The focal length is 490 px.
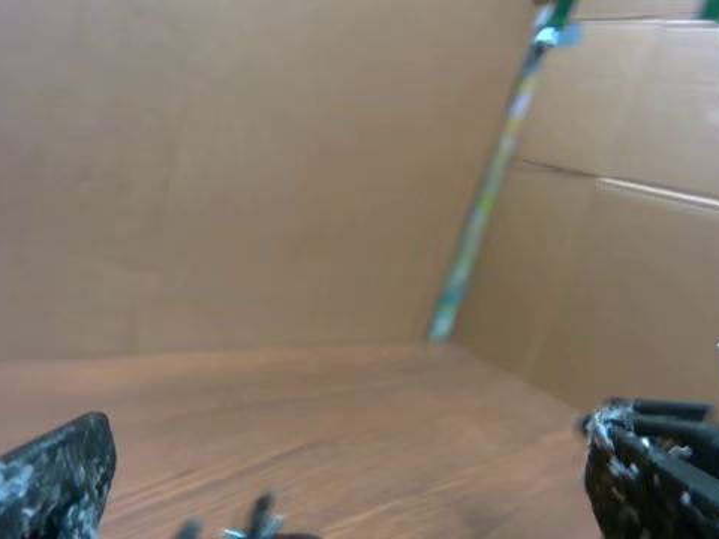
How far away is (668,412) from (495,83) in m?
0.795

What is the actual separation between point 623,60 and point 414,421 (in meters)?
0.801

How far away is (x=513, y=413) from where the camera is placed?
0.839 meters

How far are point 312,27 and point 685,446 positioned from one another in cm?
66.0

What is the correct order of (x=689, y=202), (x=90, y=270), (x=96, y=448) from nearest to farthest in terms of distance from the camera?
(x=96, y=448) < (x=90, y=270) < (x=689, y=202)

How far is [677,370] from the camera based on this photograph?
0.846 meters

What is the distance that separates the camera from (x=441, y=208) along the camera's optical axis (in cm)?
102.7

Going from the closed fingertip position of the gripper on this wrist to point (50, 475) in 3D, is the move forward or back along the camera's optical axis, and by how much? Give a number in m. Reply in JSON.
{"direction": "back", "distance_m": 0.020}

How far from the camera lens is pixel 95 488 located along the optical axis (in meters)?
0.088

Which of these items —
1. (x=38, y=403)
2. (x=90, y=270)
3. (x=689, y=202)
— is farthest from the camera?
(x=689, y=202)

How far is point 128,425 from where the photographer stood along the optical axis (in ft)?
1.653

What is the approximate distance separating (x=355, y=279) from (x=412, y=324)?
0.235 meters

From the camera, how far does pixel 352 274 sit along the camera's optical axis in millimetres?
912

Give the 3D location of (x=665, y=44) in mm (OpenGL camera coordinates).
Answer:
(567, 418, -897)

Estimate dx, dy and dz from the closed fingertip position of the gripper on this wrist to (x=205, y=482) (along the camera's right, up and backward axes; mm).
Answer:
(-144, -168, -362)

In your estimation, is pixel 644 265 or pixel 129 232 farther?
pixel 644 265

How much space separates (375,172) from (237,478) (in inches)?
22.17

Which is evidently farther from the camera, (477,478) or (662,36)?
(662,36)

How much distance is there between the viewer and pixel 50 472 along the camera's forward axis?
75 millimetres

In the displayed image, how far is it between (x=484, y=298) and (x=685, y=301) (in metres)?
0.394

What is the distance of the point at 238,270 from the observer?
0.742 meters

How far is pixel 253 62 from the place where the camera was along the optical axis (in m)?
0.652

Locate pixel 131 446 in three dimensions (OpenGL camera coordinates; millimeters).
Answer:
(-225, -175, -474)

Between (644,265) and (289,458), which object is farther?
(644,265)

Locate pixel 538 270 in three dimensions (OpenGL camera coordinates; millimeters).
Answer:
(380, -2, -1036)

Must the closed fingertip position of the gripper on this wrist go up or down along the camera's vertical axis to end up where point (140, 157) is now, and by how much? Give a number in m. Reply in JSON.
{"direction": "up", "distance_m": 0.171}

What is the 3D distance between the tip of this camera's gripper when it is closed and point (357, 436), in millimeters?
554
